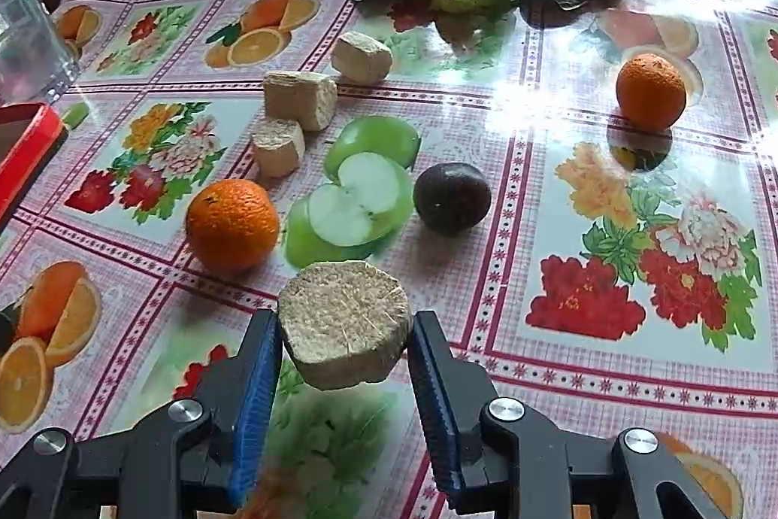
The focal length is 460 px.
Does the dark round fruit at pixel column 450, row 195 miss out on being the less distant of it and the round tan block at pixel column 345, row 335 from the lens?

yes

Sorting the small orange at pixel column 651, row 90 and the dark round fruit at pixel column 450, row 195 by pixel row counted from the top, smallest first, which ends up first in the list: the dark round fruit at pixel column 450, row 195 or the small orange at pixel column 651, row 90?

the small orange

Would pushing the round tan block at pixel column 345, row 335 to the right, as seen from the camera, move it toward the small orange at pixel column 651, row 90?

yes

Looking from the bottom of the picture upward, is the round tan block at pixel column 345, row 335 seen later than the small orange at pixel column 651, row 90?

no

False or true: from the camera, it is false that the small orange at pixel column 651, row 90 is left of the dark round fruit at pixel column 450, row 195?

true

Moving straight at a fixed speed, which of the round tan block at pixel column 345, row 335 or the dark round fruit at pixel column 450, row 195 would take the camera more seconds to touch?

the dark round fruit

